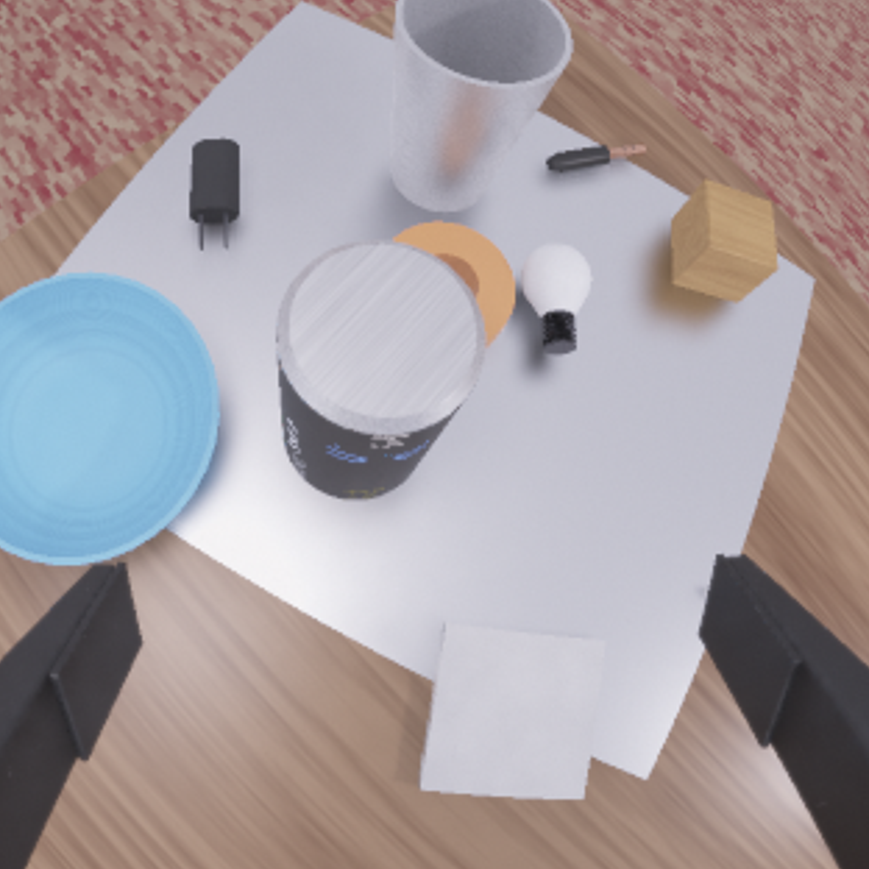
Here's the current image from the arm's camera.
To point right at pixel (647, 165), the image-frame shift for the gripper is up.
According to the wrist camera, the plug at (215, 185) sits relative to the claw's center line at 6.0 cm up.
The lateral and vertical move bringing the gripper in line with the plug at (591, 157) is 11.0 cm right and 7.6 cm up.
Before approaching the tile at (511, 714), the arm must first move 4.7 cm right and 15.7 cm down.
